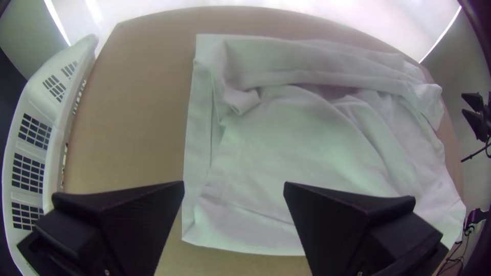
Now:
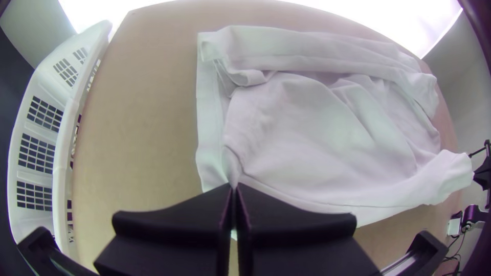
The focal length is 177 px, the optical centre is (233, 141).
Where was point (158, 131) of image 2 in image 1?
[149, 164]
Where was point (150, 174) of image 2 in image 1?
hidden
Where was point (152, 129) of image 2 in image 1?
[143, 162]
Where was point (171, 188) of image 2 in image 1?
hidden
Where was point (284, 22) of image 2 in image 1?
[285, 31]
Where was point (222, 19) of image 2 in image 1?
[218, 29]
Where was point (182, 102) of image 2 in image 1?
[175, 131]
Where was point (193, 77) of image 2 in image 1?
[187, 99]
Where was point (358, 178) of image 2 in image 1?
hidden
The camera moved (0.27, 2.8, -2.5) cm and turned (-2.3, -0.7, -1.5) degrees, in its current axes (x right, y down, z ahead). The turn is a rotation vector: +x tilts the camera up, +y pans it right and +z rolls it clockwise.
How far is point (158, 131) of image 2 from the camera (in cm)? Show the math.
In image 1: (149, 164)
Lens distortion: too large to triangulate
Depth ≈ 20.1 cm
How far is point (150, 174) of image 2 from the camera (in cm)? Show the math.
In image 1: hidden, so can't triangulate
Depth ≈ 18.4 cm
